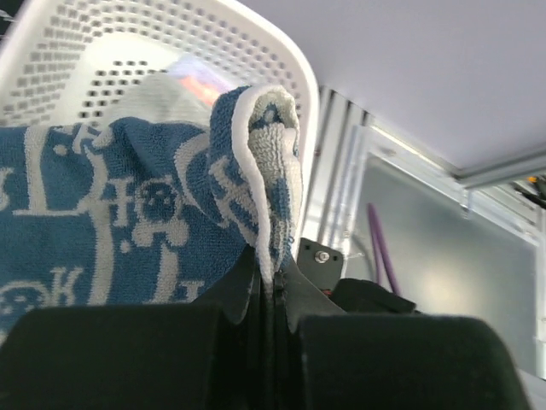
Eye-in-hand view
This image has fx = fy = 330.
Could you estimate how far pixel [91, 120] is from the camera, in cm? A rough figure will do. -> 31
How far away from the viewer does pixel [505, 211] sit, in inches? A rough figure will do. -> 23
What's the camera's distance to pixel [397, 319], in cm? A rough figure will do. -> 3
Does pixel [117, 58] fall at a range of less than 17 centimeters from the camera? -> no
